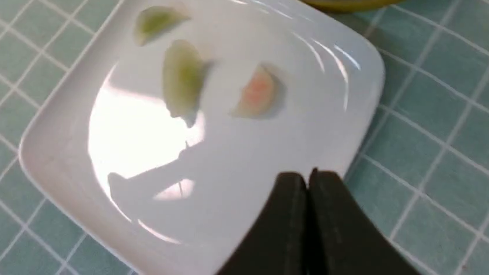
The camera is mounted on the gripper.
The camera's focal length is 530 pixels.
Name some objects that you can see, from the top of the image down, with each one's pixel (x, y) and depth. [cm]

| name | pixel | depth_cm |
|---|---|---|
| white dumpling | [183, 69] | 43.1 |
| white dumpling | [257, 97] | 41.8 |

